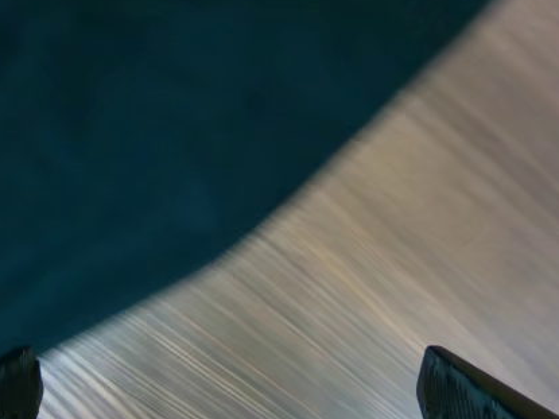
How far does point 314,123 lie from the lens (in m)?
0.254

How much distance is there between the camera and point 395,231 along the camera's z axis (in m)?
0.269

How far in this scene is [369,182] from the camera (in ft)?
0.870

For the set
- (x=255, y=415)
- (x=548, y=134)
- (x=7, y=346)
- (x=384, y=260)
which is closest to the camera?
(x=7, y=346)

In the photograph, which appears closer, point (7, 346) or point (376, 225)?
point (7, 346)

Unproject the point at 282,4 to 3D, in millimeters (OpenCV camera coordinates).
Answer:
(1, -116, 249)

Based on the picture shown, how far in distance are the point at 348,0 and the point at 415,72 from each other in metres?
0.059

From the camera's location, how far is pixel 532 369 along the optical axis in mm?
291

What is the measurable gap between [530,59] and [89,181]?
0.919 feet

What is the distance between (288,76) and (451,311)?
0.565 ft

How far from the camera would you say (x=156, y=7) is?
0.770 ft

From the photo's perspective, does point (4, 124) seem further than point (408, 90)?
No

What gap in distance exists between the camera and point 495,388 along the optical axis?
76mm

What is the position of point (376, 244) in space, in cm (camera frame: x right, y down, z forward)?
(5.6, 2.1, 26.6)

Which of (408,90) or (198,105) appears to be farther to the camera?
(408,90)

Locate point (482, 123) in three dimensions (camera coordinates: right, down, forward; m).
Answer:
(0.125, -0.053, 0.285)

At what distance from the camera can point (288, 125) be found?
250 millimetres

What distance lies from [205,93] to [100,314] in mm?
134

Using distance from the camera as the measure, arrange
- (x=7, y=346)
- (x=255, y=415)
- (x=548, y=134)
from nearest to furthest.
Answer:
(x=7, y=346) → (x=255, y=415) → (x=548, y=134)

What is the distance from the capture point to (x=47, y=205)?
219 mm

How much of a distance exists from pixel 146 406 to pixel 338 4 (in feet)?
0.822

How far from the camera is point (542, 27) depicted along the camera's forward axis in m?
0.296

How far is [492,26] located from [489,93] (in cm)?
4.3
